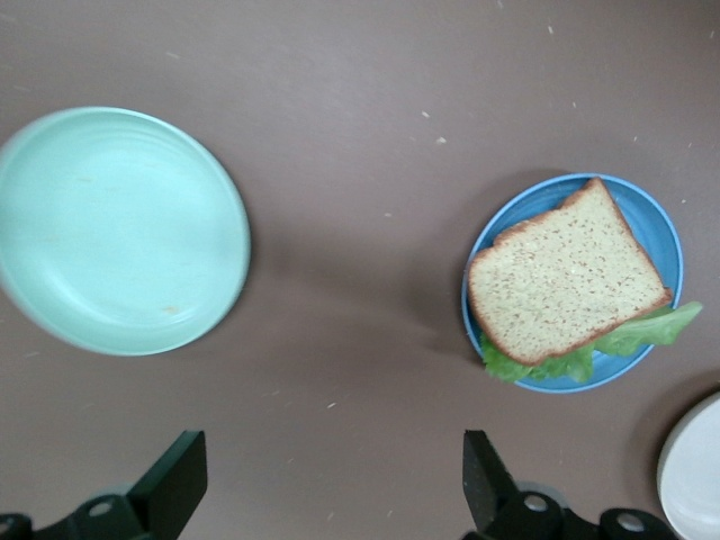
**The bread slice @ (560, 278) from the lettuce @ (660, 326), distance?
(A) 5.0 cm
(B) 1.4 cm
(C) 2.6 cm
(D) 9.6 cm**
(D)

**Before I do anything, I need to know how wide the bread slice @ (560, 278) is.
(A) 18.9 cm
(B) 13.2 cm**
(B)

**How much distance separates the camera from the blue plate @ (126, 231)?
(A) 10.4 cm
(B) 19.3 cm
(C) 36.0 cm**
(C)

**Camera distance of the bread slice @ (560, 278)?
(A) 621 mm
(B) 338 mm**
(B)

